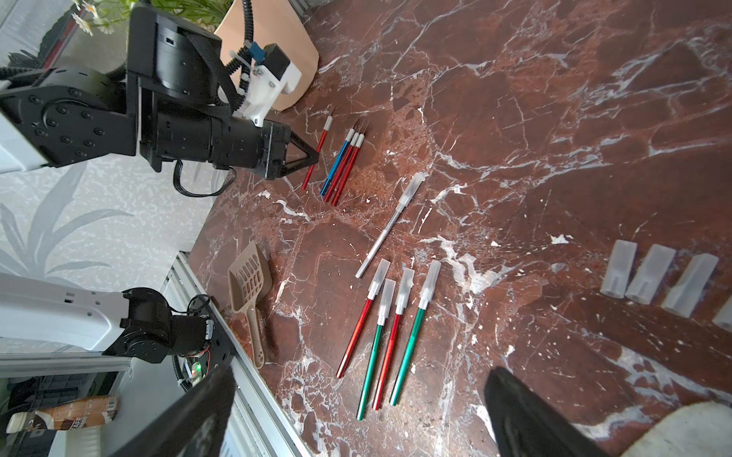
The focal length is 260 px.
| the brown slotted scoop at (250, 278) offset left or right of the fingertips | Left 19.8 centimetres. |
| approach-axis distance from the fingertips to the brown slotted scoop at (250, 278) | 31.9 centimetres. |
| required lateral move for the translucent protective cap at (384, 262) | Right. |
